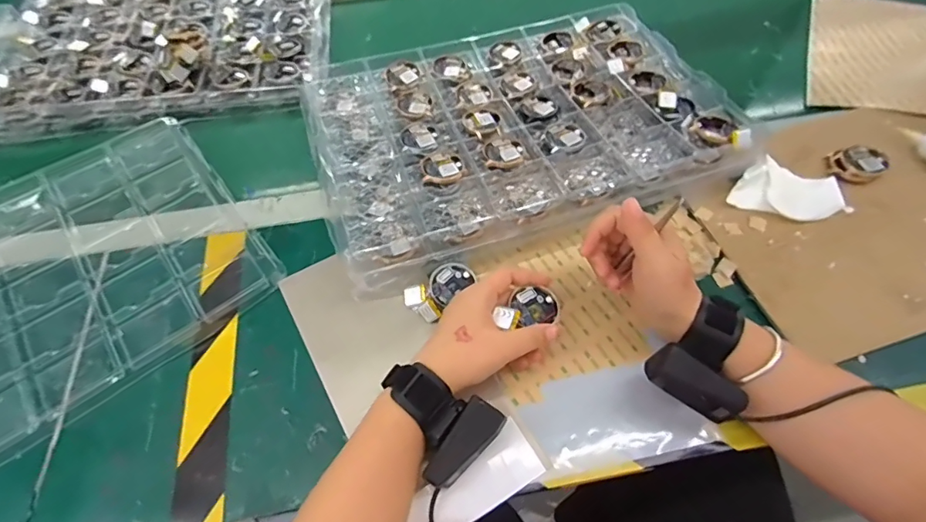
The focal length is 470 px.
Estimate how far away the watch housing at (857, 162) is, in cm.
49.8
